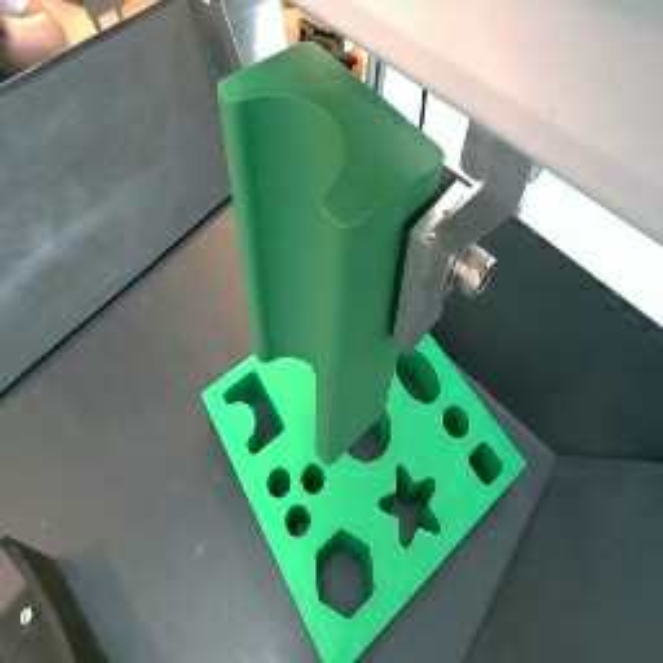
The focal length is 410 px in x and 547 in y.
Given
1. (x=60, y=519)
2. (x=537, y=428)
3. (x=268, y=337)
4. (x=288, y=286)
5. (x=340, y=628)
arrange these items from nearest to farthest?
(x=288, y=286)
(x=268, y=337)
(x=340, y=628)
(x=60, y=519)
(x=537, y=428)

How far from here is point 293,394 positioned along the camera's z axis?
1.353 ft

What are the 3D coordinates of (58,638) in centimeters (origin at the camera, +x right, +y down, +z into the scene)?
(-20.7, 18.0, 31.2)

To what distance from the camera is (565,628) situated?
326 millimetres

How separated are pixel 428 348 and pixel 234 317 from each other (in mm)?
240

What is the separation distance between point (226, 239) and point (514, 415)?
40.7 centimetres

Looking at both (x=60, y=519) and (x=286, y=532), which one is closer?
(x=286, y=532)

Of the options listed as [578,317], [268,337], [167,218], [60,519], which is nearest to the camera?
[268,337]

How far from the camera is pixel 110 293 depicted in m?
0.51

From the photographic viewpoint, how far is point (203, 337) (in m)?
0.50

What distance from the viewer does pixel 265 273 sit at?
16.0 centimetres

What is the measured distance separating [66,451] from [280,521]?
25.4cm

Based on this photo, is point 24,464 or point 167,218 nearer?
point 24,464

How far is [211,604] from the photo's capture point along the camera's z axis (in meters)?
0.38

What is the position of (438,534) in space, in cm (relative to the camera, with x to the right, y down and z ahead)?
(10.2, 13.5, 35.7)

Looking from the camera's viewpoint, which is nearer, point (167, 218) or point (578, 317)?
point (578, 317)

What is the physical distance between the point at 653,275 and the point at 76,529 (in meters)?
0.59

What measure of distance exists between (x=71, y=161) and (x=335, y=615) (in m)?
0.49

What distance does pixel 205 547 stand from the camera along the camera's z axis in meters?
0.40

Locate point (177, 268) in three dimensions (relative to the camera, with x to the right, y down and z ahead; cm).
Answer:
(-19.8, -6.4, 54.5)

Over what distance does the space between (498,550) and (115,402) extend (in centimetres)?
42.9

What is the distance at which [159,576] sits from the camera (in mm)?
385

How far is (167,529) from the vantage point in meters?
0.40
